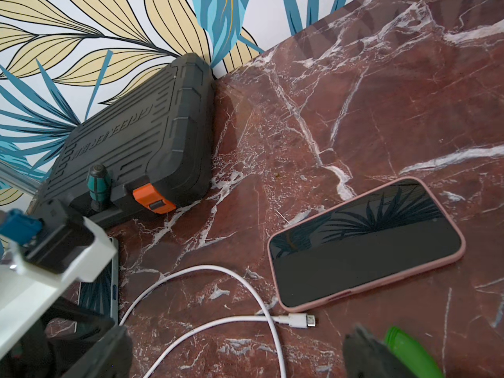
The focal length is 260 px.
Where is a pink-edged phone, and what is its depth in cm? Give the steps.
Location: (390, 234)
Endpoints: (348, 200), (377, 287)
Apparent size = sqrt((377 - 348)^2 + (287 - 200)^2) = 92 px
Actual size ≈ 7.6 cm
Distance = focal length * actual size / apparent size = 260 * 7.6 / 92 = 21.5 cm
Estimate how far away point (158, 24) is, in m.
0.48
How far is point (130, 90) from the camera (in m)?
0.57
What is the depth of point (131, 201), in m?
0.36
